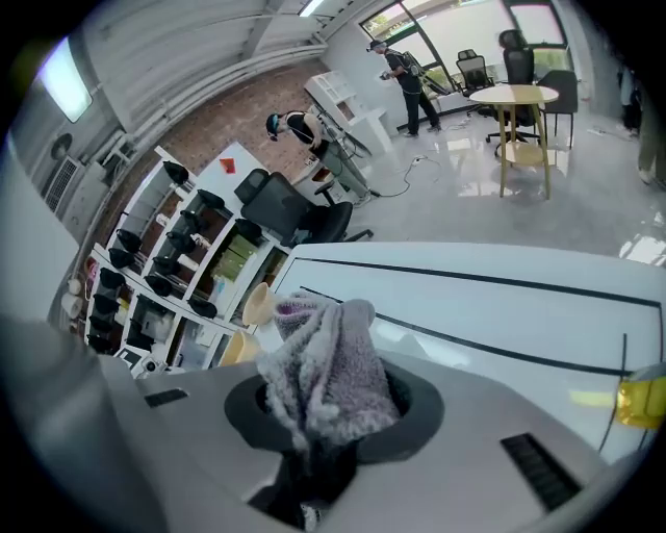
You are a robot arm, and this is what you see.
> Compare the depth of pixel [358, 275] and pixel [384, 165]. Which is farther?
Between pixel [358, 275] and pixel [384, 165], the object deeper in the scene is pixel [384, 165].
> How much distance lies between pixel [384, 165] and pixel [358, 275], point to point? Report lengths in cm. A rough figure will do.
Going straight from pixel [384, 165] to pixel [358, 275] covers 279 centimetres.
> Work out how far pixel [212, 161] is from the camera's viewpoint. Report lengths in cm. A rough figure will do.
Looking through the camera, pixel [212, 161] is about 110 centimetres away.
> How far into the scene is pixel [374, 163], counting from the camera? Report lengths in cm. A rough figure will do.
Along the camera's viewing axis, pixel [374, 163] is 255 centimetres out.
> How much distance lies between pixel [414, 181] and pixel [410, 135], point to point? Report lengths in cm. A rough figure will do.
The distance separating pixel [414, 181] and pixel [410, 135] is roughly 185 centimetres.
